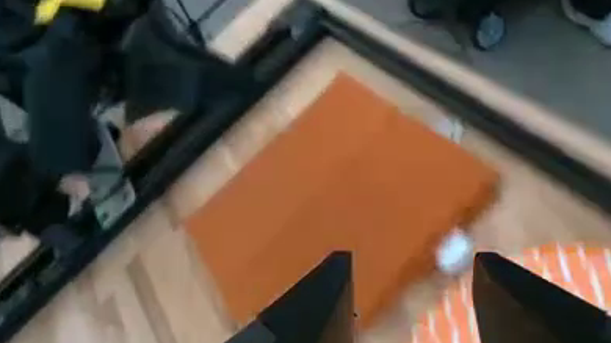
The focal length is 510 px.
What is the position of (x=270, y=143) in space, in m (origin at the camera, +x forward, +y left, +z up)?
(0.548, 0.035, 0.030)

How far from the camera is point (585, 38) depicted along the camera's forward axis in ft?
4.608

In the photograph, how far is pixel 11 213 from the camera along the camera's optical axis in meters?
0.483

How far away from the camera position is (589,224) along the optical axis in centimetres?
32.2

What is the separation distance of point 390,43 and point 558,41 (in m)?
1.175

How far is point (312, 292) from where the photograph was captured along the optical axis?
82 millimetres

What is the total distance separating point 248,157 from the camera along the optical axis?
0.556m

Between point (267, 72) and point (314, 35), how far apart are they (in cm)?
7.1

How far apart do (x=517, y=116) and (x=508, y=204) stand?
0.249 ft

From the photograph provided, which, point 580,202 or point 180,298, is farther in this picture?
point 180,298

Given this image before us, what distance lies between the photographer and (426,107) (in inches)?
18.10

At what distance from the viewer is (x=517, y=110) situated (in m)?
0.394

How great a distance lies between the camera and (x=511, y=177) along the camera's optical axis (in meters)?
0.374

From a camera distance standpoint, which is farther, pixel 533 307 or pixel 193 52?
pixel 193 52

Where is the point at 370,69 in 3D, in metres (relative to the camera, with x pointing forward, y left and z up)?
(0.530, -0.069, 0.106)

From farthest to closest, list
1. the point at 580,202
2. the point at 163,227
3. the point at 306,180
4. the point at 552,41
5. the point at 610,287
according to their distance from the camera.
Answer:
the point at 552,41, the point at 163,227, the point at 306,180, the point at 580,202, the point at 610,287

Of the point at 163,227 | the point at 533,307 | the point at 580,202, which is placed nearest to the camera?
the point at 533,307

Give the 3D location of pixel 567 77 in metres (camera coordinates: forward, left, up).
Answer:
(1.366, -0.747, 0.270)

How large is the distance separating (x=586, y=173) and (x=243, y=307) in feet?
0.980

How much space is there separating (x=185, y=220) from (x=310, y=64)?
220 millimetres

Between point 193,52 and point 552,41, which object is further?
point 552,41

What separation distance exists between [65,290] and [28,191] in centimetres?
16.1

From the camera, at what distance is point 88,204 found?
59.6cm
